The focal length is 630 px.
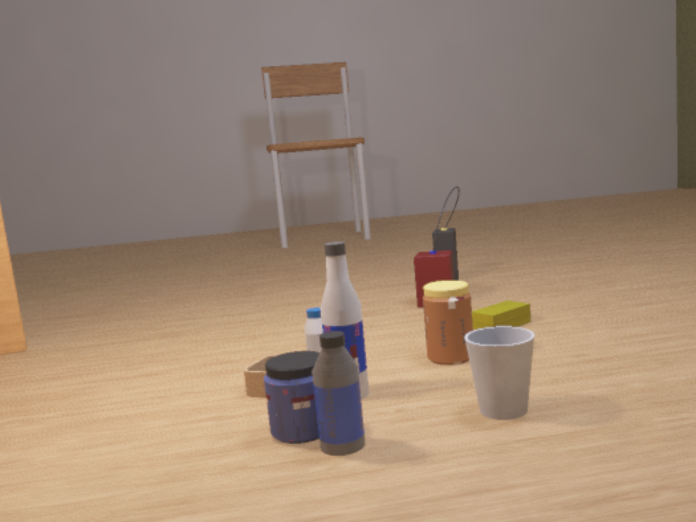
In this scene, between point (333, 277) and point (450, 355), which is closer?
point (333, 277)

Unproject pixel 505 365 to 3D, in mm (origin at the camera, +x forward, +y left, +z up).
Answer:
(779, -198, -131)

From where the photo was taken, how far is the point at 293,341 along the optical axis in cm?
128.5

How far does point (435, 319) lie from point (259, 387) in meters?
0.300

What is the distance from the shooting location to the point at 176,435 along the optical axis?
87.0 centimetres

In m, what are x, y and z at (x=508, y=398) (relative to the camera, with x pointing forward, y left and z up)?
(0.791, -0.205, -0.175)

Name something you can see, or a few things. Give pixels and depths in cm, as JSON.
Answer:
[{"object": "cup", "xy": [501, 370], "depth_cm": 78.2}, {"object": "jar", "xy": [292, 396], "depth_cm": 78.4}, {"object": "block", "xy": [501, 315], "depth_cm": 118.8}]

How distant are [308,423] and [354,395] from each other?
82mm

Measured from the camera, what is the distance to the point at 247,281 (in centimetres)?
205.9

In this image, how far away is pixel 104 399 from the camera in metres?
1.050

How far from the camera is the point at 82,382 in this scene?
115.6 cm

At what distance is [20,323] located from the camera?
141.6 cm

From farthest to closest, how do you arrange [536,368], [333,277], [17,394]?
[17,394] > [536,368] > [333,277]

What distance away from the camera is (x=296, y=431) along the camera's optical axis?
31.13 inches

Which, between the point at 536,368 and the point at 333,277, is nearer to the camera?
the point at 333,277

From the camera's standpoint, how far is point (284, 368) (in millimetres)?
785

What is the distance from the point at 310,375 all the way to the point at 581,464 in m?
0.332

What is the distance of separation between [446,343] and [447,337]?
0.038 feet
